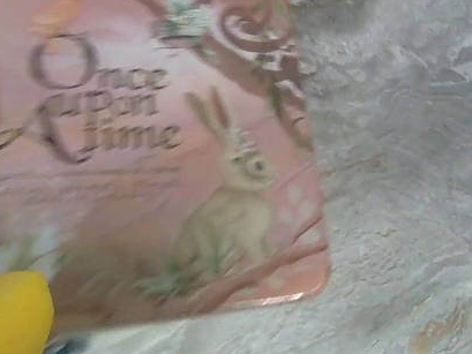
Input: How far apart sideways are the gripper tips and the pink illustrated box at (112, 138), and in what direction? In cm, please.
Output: Roughly 6.4 centimetres to the left.
